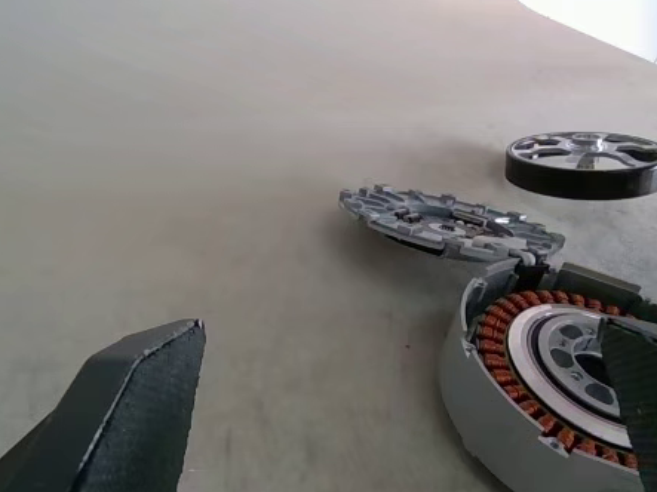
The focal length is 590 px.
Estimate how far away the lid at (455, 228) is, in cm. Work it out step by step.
Physical size ≈ 7.5 cm
Endpoints: (340, 197), (552, 254)
Size in the image = √((552 − 340)² + (254 − 197)²) = 220 px
Distance from the camera = focal length × physical size / size in the image = 590 × 7.5 / 220 = 20.1 cm
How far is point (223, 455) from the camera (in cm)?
13.5
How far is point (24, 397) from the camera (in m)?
0.138
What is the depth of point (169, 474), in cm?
8.7
